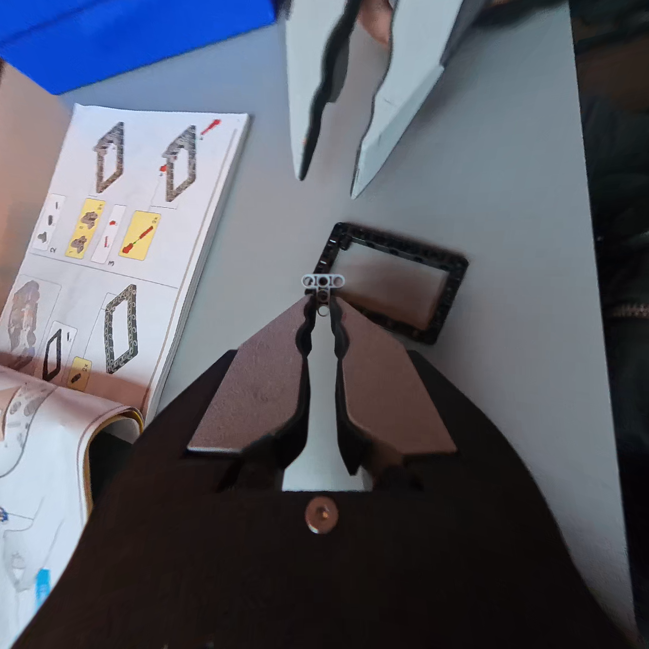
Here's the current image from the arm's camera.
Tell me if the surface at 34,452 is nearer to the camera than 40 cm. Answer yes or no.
yes

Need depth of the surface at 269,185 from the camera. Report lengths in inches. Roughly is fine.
8 in

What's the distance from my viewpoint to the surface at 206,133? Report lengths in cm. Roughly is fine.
23 cm

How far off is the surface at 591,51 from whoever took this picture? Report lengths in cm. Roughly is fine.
82 cm

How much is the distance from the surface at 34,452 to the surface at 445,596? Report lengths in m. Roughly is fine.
0.24 m

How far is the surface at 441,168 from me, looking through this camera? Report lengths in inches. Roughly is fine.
7 in

